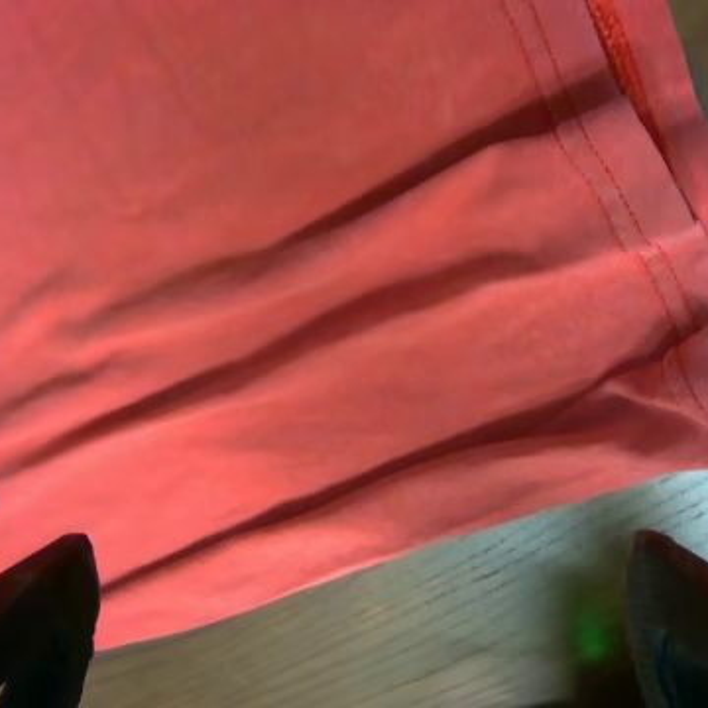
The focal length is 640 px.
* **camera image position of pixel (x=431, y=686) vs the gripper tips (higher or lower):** lower
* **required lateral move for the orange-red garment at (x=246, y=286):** left
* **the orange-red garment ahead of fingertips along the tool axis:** 152 mm
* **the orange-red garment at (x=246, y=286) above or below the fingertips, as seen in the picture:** above
